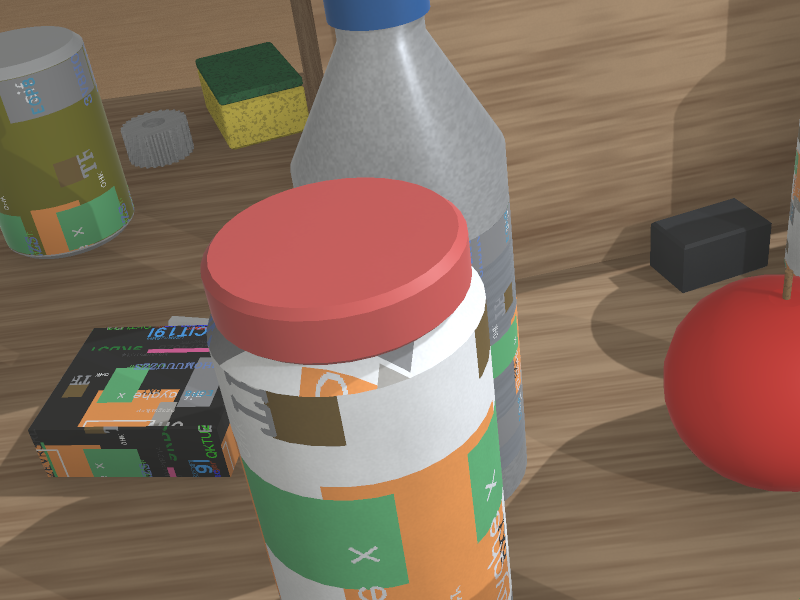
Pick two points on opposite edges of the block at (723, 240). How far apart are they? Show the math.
Real span ≈ 5.5 cm
Edge pixels: (650, 262), (770, 227)
Span in pixels = sqrt((770 - 650)^2 + (262 - 227)^2) = 125 px
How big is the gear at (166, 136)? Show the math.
Real span ≈ 4.2 cm
Edge pixels: (126, 147), (189, 130)
Span in pixels = sqrt((189 - 126)^2 + (147 - 130)^2) = 65 px
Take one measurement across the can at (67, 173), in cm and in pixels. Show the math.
Real span ≈ 12.2 cm
Edge pixels: (67, 29), (67, 256)
Span in pixels = 256 - 29 = 227 px
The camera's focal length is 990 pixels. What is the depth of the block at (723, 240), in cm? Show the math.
Depth = focal length * real span / span in pixels = 990 * 5.5 / 125 = 43.6 cm
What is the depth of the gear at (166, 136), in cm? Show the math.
Depth = focal length * real span / span in pixels = 990 * 4.2 / 65 = 64.0 cm
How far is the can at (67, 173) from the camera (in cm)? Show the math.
Depth = focal length * real span / span in pixels = 990 * 12.2 / 227 = 53.2 cm
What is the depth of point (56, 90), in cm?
50.5
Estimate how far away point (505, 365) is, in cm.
32.8
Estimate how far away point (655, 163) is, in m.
0.456
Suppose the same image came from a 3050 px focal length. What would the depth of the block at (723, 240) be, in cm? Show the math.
Depth = focal length * real span / span in pixels = 3050 * 5.5 / 125 = 134.2 cm
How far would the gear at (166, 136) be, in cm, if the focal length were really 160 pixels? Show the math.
Depth = focal length * real span / span in pixels = 160 * 4.2 / 65 = 10.3 cm
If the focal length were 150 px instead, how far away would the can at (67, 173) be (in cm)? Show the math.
Depth = focal length * real span / span in pixels = 150 * 12.2 / 227 = 8.1 cm
